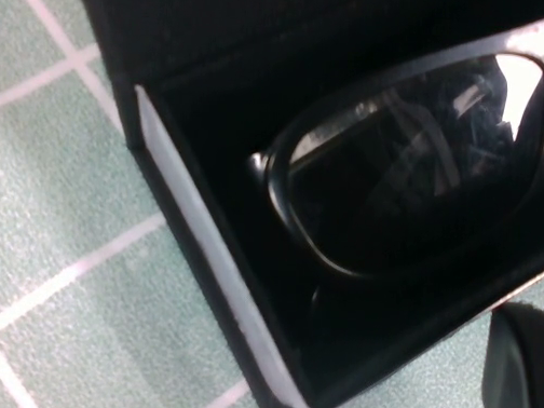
How far off is the spot at column 176, row 285 from the spot at column 160, row 274, in metres? -> 0.004
Depth reading at the spot at column 176, row 285, in metres? -> 0.147
Calculate the distance from the spot at column 160, row 301 to the spot at column 492, row 389. Give it in metres. -> 0.073
Please report how much more distance separates the camera from the spot at column 97, row 203 than from the spot at column 492, row 389. Give it in metres. -> 0.042
